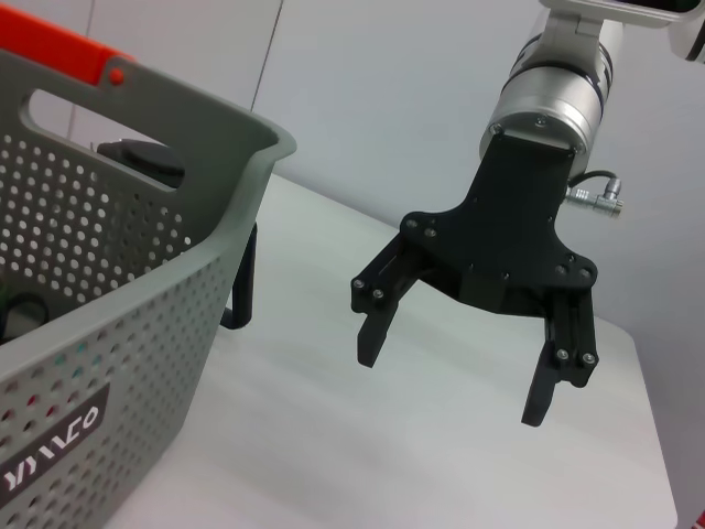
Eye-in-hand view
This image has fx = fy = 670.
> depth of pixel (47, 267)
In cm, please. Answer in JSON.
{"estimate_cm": 43.8}
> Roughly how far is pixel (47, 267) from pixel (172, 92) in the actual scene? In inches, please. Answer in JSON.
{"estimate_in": 5.9}
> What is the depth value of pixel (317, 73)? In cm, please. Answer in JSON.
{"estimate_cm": 88.5}
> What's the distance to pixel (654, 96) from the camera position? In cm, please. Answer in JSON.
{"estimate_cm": 76.9}
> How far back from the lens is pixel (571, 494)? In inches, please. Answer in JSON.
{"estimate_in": 19.3}
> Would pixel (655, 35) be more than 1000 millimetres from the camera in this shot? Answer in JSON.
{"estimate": false}
